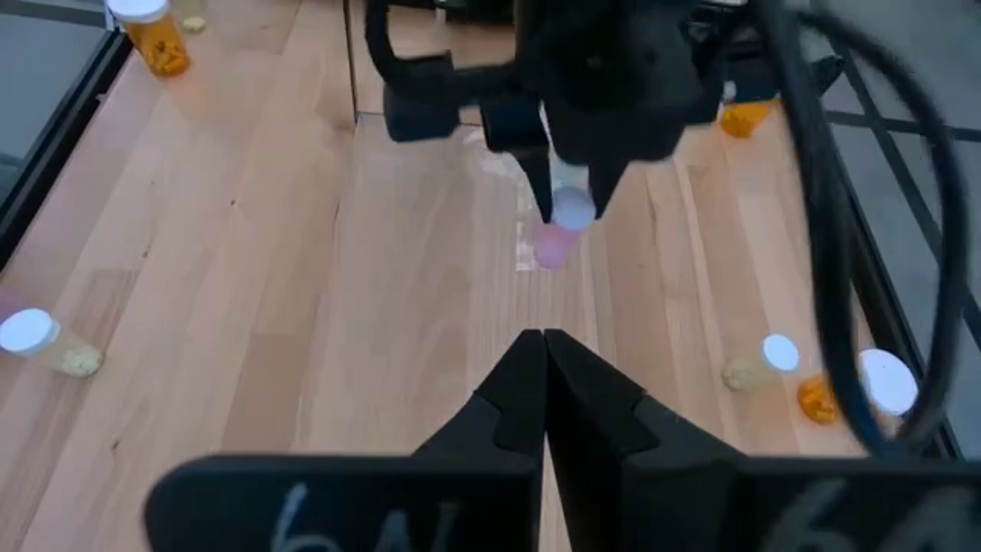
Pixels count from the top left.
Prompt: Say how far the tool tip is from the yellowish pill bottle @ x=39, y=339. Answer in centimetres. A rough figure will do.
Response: 33 centimetres from the fingertips.

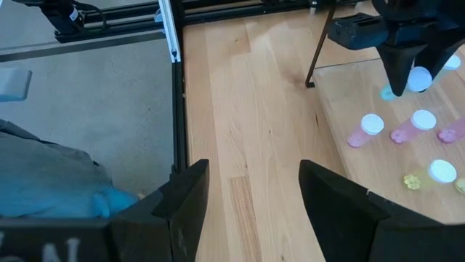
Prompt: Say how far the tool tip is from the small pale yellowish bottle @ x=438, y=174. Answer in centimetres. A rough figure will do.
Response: 28 centimetres from the fingertips.

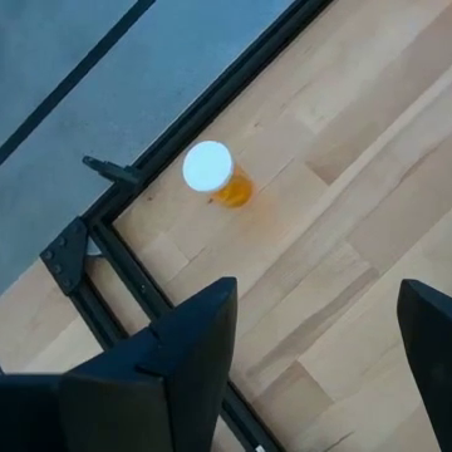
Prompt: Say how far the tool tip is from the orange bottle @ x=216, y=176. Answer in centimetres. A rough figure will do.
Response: 25 centimetres from the fingertips.

